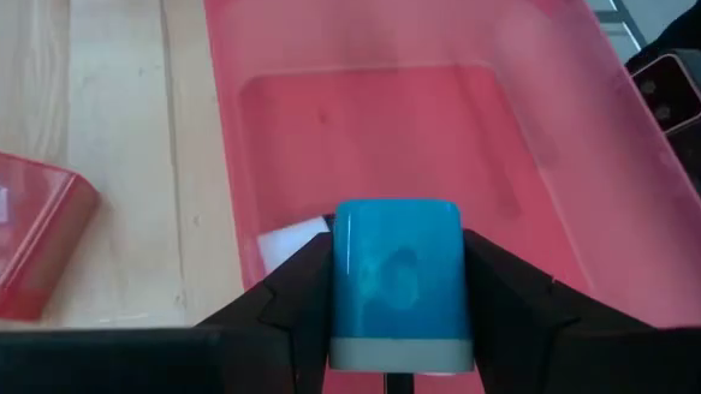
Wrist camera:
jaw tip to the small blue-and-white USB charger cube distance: 29 mm
